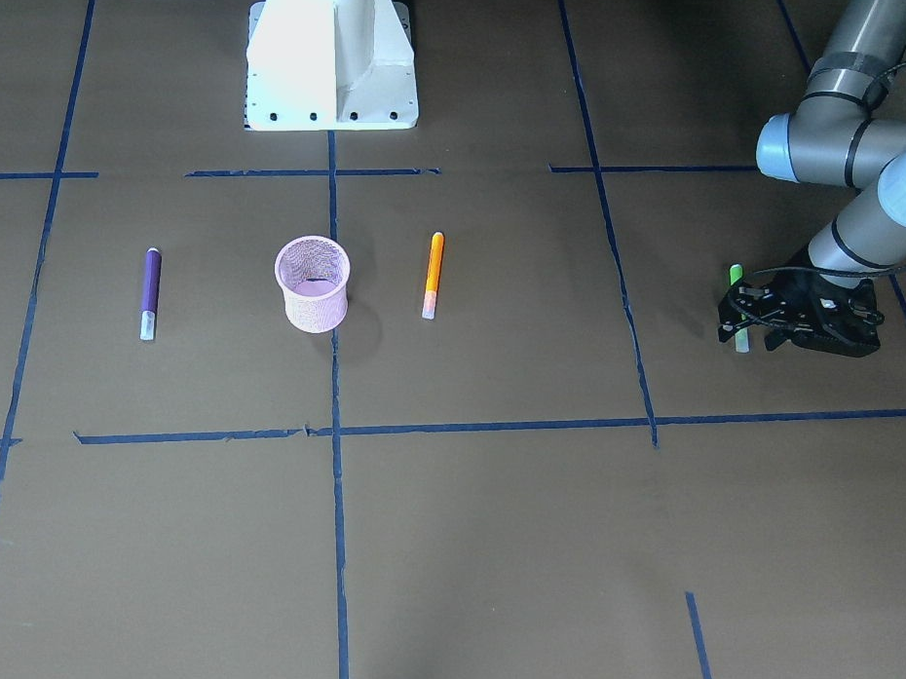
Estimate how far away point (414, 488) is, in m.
0.81
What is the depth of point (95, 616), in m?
0.74
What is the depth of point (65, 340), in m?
0.87
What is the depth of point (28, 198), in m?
0.96
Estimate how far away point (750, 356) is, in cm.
90.3
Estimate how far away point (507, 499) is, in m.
0.81
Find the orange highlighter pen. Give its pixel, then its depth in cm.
(436, 245), 94.5 cm
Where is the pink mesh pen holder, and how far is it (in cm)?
(312, 271), 91.1 cm
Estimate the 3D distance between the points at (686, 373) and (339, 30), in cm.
66.5
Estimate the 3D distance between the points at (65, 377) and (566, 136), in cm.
80.6
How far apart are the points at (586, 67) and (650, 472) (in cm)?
67.4
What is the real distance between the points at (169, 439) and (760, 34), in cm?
117.2
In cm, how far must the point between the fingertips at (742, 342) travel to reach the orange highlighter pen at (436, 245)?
42.9
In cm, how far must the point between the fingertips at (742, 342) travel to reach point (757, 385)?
5.9
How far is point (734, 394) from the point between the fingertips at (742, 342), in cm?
7.1
